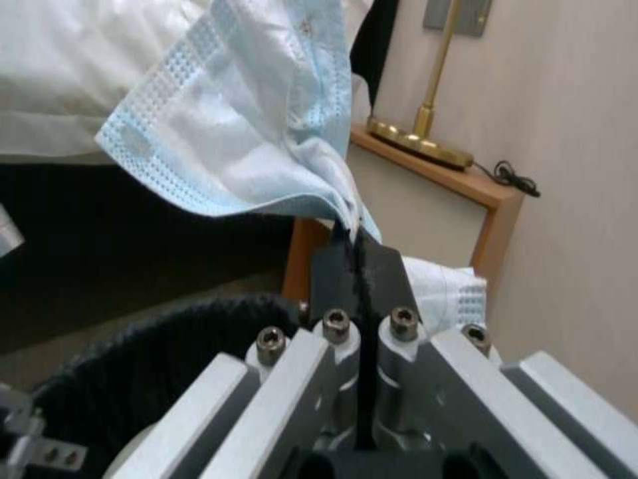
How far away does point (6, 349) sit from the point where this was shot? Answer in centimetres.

59cm.

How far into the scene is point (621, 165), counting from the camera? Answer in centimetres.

70cm.

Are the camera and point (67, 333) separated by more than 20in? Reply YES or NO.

YES.

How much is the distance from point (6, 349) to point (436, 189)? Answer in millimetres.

805mm.

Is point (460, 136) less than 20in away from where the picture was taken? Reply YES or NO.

NO.

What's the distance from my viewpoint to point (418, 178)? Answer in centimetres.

56cm.

